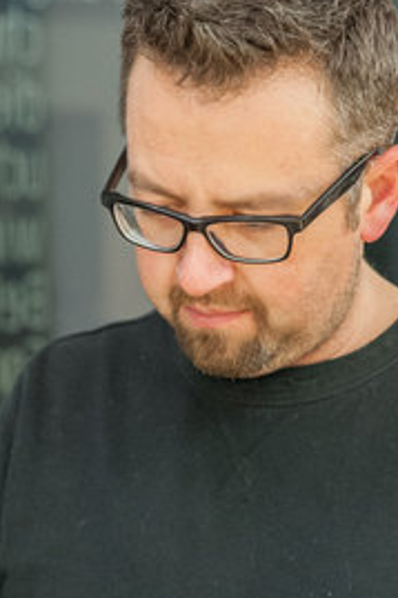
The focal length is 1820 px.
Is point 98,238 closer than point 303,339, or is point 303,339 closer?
point 303,339

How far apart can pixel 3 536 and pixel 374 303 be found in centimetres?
40

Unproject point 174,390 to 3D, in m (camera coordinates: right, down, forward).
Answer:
(-0.02, 0.08, 1.68)

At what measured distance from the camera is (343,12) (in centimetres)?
149

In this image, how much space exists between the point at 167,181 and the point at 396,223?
5.08 ft

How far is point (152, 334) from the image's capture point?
68.4 inches

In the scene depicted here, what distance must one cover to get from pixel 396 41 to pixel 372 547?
426mm

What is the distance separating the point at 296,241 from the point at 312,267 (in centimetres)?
3

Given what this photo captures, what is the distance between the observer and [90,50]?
3181mm

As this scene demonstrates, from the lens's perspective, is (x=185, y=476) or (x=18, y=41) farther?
(x=18, y=41)

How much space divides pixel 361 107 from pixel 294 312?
0.57ft

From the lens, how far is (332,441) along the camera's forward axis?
1.58m

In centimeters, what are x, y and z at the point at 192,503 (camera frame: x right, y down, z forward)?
(-1, 18, 160)

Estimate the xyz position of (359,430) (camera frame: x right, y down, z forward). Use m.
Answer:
(0.14, 0.11, 1.58)

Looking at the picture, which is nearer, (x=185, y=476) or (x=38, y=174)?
(x=185, y=476)

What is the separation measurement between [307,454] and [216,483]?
9cm

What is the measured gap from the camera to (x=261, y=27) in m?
1.44

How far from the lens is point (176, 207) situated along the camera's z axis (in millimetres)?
1469

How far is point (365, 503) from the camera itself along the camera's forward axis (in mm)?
1552

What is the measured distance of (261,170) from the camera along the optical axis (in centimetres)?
144

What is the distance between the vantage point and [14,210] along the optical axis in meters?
3.14
